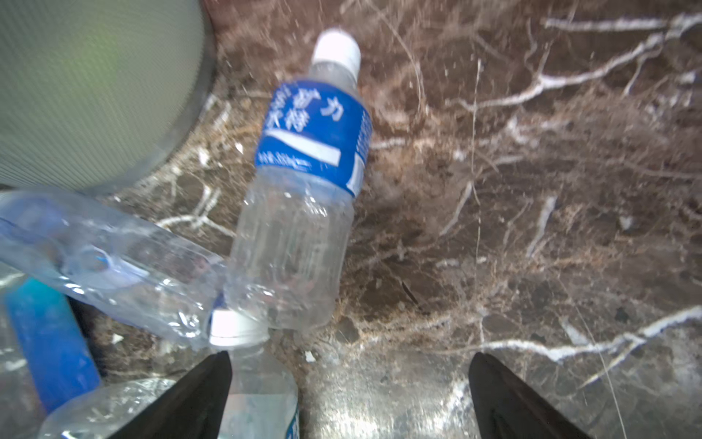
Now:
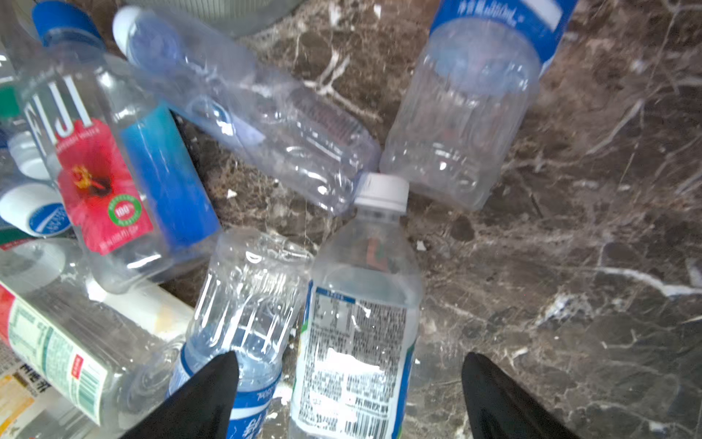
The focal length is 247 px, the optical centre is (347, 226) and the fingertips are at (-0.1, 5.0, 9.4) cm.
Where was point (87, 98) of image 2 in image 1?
out of view
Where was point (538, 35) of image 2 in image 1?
[324, 170]
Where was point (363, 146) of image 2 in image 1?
[205, 285]
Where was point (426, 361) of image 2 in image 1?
out of view
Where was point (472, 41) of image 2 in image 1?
[273, 183]
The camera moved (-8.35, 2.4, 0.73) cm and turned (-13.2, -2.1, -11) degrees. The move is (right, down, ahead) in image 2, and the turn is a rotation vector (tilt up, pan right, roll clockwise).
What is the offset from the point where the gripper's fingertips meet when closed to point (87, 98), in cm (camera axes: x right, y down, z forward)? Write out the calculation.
Match in image 1: out of view, so can't triangulate
Estimated depth ≈ 13.4 cm
Right of the camera ≈ -14.2 cm
Down from the camera ≈ -6.6 cm
Offset = (right, down, depth) - fingertips = (-14.2, -6.6, 13.4) - (-0.1, 5.0, 9.4) = (-14.1, -11.6, 4.0) cm
Would the fingertips close on that exact spot? no
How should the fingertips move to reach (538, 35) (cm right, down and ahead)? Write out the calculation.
Match in image 1: (324, 170)
Lens distortion: small
Without the rotation = (324, 170) rotated by (13.2, 2.1, 11) degrees = (349, 103)
Disparity in x = 349 - 538 = -189 px
Pixels from centre = 349 - 347 = 2 px
Depth = (focal length · move right - pixels from centre · move ahead) / disparity = (247 · (-8.35) - 2 · 0.73) / (-189) = (-2062.45 - 1.46) / (-189) = -2063.91 / (-189) = 10.9 cm
Right of the camera ≈ 8.4 cm
Down from the camera ≈ -8.0 cm
Offset = (right, down, depth) - fingertips = (8.4, -8.0, 10.9) - (-0.1, 5.0, 9.4) = (8.5, -13.0, 1.5) cm
Would the fingertips close on that exact spot? no
